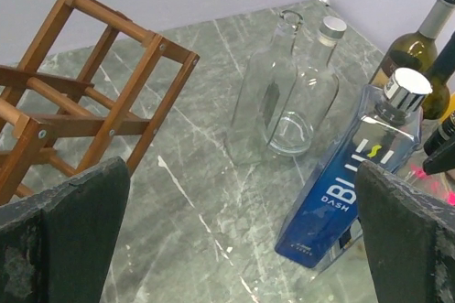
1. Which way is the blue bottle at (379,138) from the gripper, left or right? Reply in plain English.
To bring the tool in line with the blue bottle, nudge it right.
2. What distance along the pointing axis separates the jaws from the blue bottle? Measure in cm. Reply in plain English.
Along the tool axis, the blue bottle sits beyond the tool tip by 12.8 cm.
